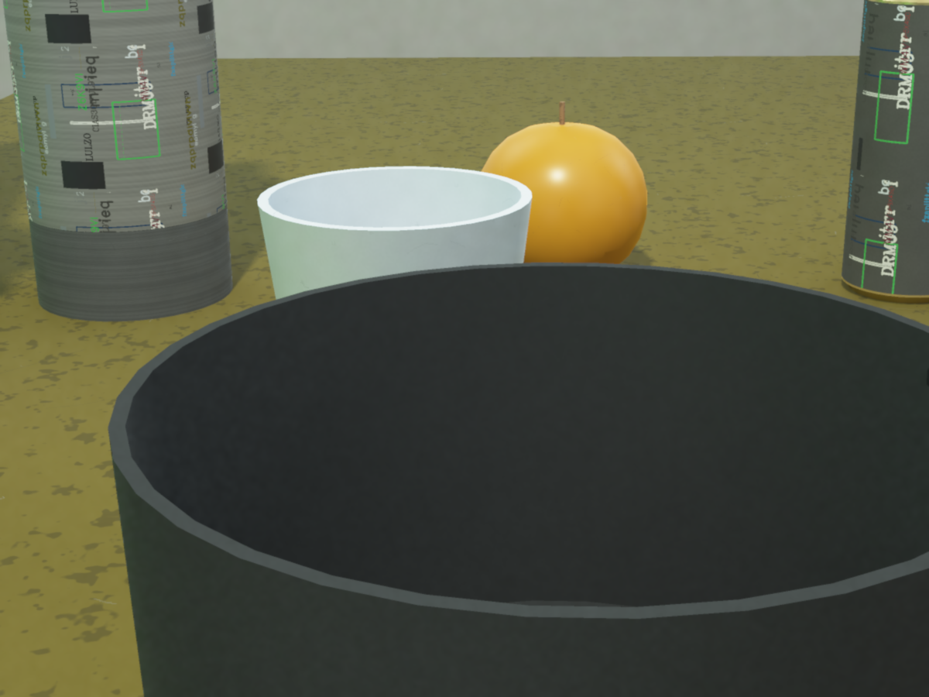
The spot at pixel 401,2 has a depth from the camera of 2.991 meters.
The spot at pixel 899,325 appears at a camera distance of 0.299 meters.
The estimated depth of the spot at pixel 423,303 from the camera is 0.339 meters.
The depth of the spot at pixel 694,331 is 0.338 meters.
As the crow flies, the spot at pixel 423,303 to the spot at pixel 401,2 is 2.753 meters.
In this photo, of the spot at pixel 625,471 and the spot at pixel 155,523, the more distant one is the spot at pixel 625,471.
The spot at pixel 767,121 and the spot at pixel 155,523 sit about 0.885 meters from each other.
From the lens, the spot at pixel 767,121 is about 1.037 meters away.
